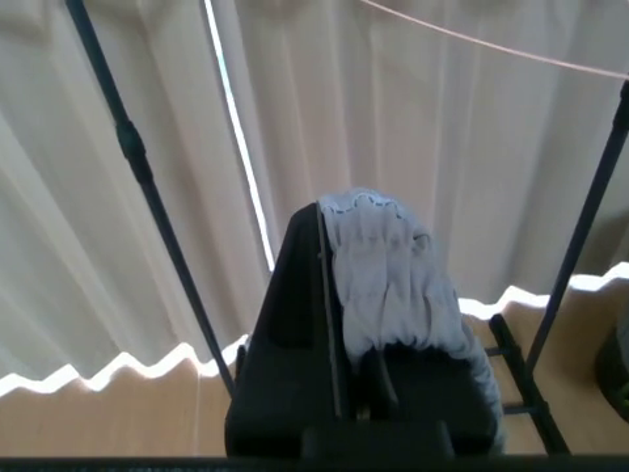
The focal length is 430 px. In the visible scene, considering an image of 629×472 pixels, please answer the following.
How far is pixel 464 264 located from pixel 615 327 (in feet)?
1.20

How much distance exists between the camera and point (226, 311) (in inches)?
45.72

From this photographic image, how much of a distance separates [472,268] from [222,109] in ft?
2.55

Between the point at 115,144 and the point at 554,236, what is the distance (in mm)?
1041

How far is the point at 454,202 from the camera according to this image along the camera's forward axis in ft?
3.29

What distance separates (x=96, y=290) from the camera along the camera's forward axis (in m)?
1.01

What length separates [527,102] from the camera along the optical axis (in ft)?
2.77

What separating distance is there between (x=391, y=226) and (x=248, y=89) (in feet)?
2.22

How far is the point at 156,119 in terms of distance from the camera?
0.79m

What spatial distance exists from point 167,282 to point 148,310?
13.1 cm

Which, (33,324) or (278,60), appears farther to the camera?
(33,324)

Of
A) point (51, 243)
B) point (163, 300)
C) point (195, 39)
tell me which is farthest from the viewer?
point (163, 300)

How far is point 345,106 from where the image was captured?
0.78 metres

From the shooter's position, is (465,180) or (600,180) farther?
(465,180)

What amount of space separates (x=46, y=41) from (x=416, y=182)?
2.373 feet

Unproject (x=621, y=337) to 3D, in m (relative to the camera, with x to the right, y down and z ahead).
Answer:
(0.687, 0.228, 0.976)

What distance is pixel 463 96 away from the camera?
0.82 metres

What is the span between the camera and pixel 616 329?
1.01 m

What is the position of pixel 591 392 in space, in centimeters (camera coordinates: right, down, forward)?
(68.3, 38.7, 107.5)

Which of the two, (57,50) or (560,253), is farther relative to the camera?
(560,253)

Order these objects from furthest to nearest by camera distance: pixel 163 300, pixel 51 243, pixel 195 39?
pixel 163 300, pixel 51 243, pixel 195 39

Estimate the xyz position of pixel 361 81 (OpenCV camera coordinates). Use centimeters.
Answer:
(8.2, -27.9, 77.5)

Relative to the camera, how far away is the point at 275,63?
738mm
